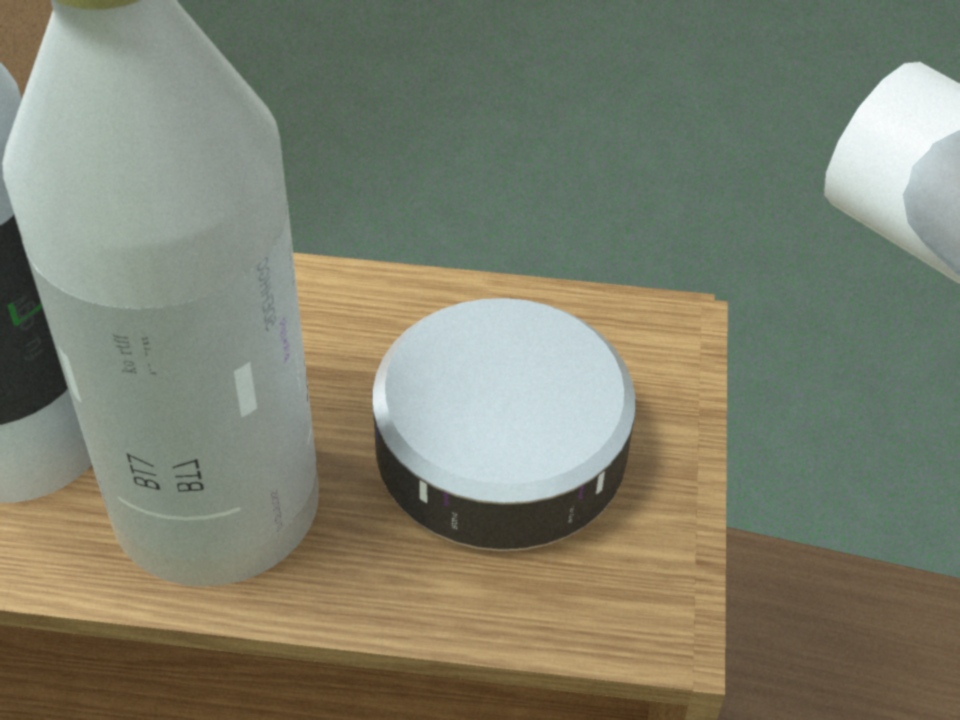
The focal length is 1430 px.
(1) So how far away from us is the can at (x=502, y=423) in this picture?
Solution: 44.9 cm.
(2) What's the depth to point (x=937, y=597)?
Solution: 80.1 cm.
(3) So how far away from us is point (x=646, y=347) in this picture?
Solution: 51.8 cm.
